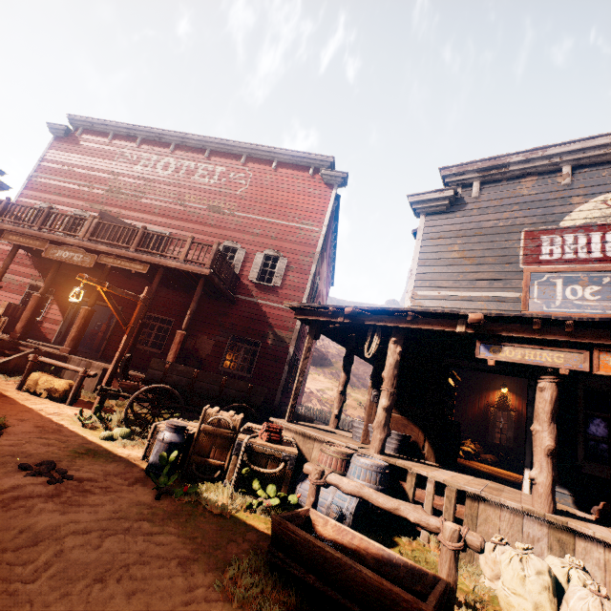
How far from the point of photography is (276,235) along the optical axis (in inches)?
560

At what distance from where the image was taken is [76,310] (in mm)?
14531

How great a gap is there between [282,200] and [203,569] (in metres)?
14.2

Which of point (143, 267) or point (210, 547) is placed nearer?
point (210, 547)

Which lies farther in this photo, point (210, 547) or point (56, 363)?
point (56, 363)

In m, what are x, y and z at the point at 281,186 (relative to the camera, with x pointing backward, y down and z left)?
(-15.03, -5.85, 1.20)

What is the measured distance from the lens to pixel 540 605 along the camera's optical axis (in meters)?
3.25

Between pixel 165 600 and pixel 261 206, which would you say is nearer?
pixel 165 600

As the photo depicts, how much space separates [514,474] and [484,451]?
335cm

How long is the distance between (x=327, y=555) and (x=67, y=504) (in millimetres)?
2762

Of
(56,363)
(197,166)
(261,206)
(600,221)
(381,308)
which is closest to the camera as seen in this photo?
(381,308)

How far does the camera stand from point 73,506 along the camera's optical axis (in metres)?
3.22

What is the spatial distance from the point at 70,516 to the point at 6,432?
2.89 metres

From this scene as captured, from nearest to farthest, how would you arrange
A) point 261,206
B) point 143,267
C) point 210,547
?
point 210,547 < point 143,267 < point 261,206

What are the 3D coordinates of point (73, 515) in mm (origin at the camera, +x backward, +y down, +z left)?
(-3061, 2099, 2319)

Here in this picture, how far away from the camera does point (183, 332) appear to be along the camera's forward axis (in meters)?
10.1

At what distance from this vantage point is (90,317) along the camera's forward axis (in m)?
10.8

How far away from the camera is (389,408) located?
230 inches

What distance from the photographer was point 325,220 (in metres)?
14.3

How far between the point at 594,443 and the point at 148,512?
7375mm

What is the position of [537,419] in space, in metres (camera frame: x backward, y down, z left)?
(-4.64, 1.73, -3.51)

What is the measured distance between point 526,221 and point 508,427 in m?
9.05

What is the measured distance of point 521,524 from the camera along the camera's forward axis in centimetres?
423
